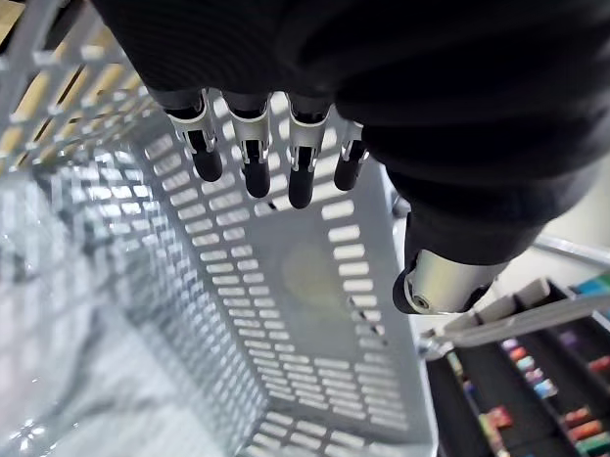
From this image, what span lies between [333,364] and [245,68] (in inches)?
10.44

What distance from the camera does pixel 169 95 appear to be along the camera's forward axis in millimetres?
85

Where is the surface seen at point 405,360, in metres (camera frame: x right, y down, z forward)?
(0.080, 0.105, 0.229)

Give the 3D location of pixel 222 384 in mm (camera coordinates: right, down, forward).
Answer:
(-84, 159, 301)

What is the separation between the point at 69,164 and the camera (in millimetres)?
219

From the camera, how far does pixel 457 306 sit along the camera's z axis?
12.8 centimetres

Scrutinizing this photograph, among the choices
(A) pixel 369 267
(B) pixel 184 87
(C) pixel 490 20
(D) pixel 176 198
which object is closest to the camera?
(C) pixel 490 20

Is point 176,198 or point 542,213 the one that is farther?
point 176,198

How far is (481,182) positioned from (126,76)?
0.171 m

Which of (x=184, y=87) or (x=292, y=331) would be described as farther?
(x=292, y=331)

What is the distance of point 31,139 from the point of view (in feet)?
0.512

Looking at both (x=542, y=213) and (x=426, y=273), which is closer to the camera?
(x=542, y=213)

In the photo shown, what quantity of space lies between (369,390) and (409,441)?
0.060 metres

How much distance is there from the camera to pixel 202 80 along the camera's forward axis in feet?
0.240

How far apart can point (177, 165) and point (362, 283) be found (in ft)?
0.591

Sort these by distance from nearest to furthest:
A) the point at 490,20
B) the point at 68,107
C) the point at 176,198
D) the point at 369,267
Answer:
the point at 490,20 → the point at 68,107 → the point at 369,267 → the point at 176,198

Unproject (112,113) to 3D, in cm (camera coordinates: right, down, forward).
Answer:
(-11.7, -7.0, 18.7)

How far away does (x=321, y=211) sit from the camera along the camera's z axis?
0.205 m

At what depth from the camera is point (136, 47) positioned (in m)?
0.064

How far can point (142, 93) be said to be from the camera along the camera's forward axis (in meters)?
0.182

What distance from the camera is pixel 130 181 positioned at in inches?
9.96

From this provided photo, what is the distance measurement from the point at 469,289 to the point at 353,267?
10.8cm

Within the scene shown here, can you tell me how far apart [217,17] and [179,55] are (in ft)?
0.051
